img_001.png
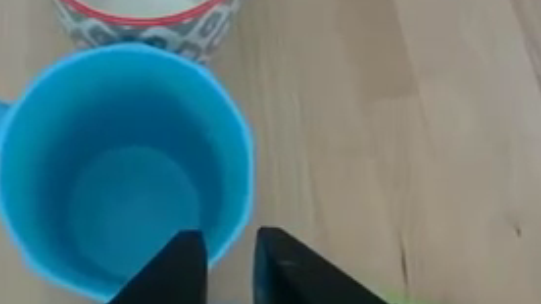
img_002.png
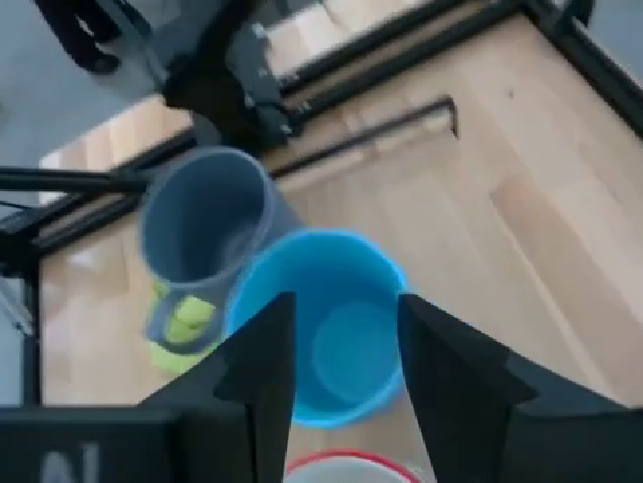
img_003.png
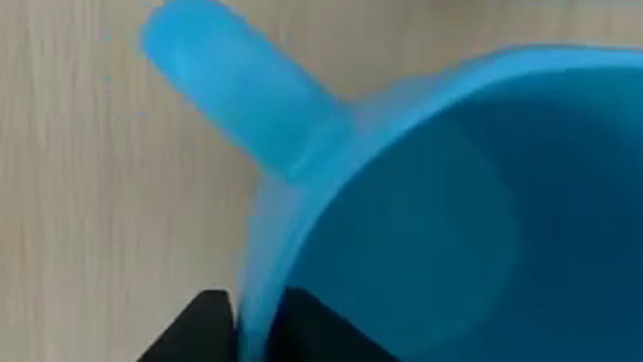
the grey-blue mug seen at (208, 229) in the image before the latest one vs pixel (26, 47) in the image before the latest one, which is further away pixel (26, 47) in the image before the latest one
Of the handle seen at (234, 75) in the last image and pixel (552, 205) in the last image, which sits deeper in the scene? pixel (552, 205) in the last image
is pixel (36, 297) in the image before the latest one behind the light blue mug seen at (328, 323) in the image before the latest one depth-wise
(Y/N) Y
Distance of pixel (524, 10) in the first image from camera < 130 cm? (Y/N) Y
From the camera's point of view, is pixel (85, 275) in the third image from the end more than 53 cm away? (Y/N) N
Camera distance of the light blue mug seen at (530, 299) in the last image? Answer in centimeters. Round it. 17
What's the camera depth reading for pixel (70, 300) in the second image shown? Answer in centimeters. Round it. 56
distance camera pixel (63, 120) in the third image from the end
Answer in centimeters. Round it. 24
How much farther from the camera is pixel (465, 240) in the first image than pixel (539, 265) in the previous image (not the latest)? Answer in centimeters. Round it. 7
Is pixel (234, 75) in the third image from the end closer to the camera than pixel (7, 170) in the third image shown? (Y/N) N
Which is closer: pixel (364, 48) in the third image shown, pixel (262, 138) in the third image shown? pixel (262, 138) in the third image shown
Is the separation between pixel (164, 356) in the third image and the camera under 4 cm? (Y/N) N
